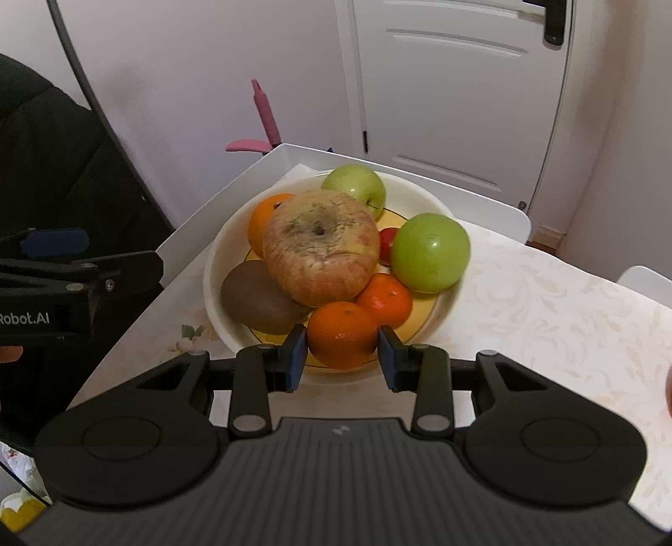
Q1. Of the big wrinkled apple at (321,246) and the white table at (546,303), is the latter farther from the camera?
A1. yes

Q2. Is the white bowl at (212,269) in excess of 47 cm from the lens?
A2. no

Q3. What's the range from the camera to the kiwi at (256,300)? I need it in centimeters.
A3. Looks like 20 cm.

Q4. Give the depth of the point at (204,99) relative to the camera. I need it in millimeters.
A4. 693 mm or so.

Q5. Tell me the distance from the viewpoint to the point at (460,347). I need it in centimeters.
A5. The camera is 21 cm from the point at (460,347).

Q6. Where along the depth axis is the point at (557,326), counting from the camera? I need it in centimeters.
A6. Somewhere near 20 cm.

